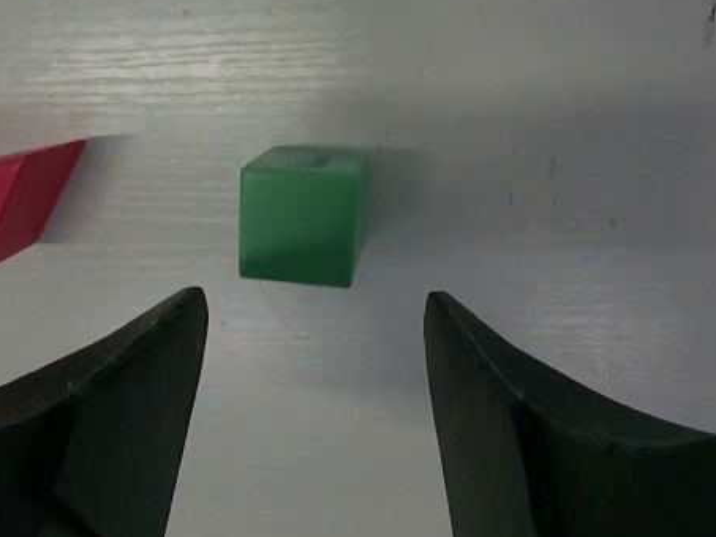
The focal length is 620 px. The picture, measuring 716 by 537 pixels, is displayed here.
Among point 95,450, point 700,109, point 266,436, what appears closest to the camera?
point 95,450

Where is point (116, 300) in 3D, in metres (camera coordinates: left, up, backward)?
(0.077, -0.010, -0.196)

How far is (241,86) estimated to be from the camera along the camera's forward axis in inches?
6.63

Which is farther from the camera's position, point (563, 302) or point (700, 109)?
point (563, 302)

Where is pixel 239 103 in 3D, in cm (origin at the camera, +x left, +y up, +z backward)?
(3.3, 4.6, -17.0)

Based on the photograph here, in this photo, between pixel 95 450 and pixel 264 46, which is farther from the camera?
pixel 264 46

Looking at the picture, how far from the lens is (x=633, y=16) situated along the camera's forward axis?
15.3cm

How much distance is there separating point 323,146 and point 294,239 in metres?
0.036

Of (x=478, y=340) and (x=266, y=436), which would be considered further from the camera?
(x=266, y=436)

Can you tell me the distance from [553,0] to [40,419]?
0.480 feet

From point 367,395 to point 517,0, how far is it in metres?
0.123

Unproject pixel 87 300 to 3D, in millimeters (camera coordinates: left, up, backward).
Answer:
(87, -10, -198)

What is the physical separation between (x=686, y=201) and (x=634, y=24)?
49 mm

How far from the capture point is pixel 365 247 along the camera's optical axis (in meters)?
0.182

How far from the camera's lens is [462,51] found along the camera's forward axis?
160 millimetres

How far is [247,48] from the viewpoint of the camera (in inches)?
6.48

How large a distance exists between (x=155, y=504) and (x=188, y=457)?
0.352 ft

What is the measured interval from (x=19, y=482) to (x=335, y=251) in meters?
0.094

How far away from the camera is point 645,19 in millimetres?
153

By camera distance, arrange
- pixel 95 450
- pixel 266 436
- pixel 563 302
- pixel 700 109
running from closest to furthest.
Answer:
1. pixel 95 450
2. pixel 700 109
3. pixel 563 302
4. pixel 266 436

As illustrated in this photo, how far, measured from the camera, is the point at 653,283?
17.7 centimetres

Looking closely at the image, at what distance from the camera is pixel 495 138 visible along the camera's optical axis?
167mm

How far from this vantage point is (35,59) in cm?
17.1
